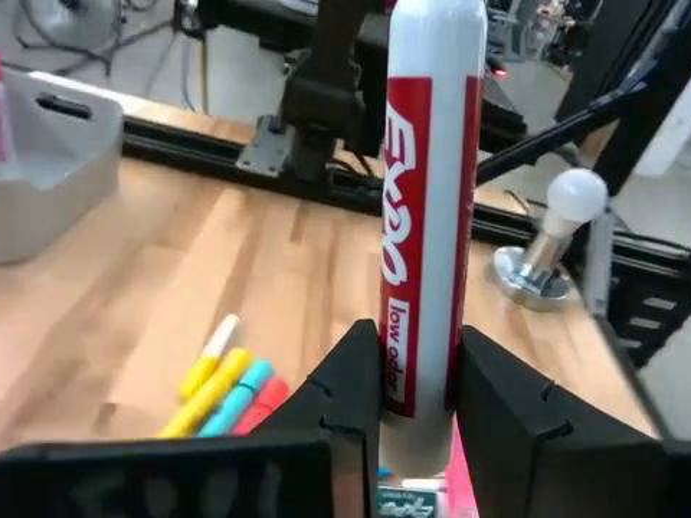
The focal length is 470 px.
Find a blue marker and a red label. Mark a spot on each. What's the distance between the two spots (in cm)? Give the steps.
Blue marker: at (258, 373), depth: about 33.4 cm
Red label: at (406, 143), depth: about 8.0 cm
Offset across the image: about 13.5 cm
Depth offset = 33.4 - 8.0 = 25.4 cm
Distance = sqrt(offset across the image^2 + depth offset^2) = sqrt(13.5^2 + 25.4^2) = 28.8 cm
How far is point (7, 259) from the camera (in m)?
0.363
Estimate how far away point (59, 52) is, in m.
2.706
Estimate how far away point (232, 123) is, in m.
0.685
